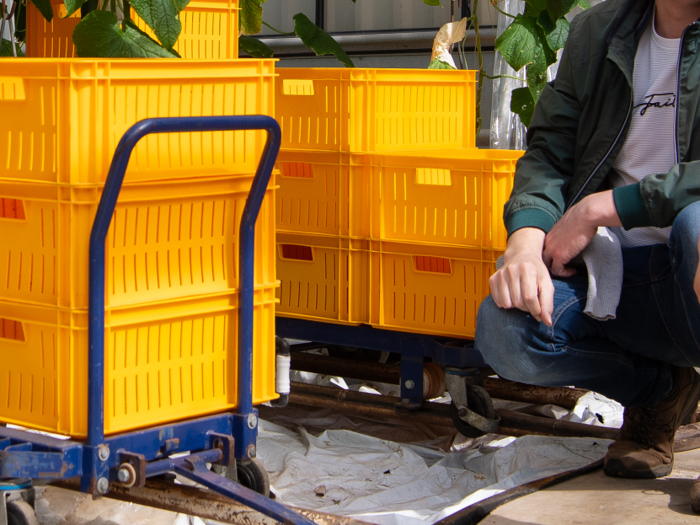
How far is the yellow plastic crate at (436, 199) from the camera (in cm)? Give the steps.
Opposite edges: (369, 191), (509, 196)
Physical span ≈ 33.2 cm
Apparent span = √((509 - 369)² + (196 - 191)²) = 140 px
Focal length ≈ 1380 px
Depth = focal length × physical span / apparent span = 1380 × 33.2 / 140 = 327.3 cm
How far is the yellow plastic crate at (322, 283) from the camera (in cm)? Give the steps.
Opposite edges: (277, 274), (368, 274)
Physical span ≈ 23.0 cm
Apparent span = 368 - 277 = 91 px
Depth = focal length × physical span / apparent span = 1380 × 23.0 / 91 = 348.8 cm
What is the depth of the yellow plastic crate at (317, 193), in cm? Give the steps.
Opposite edges: (277, 195), (369, 194)
Physical span ≈ 23.0 cm
Apparent span = √((369 - 277)² + (195 - 194)²) = 92 px
Depth = focal length × physical span / apparent span = 1380 × 23.0 / 92 = 345.0 cm
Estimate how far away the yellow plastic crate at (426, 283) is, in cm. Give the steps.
Opposite edges: (368, 289), (489, 289)
Physical span ≈ 28.8 cm
Apparent span = 489 - 368 = 121 px
Depth = focal length × physical span / apparent span = 1380 × 28.8 / 121 = 328.5 cm
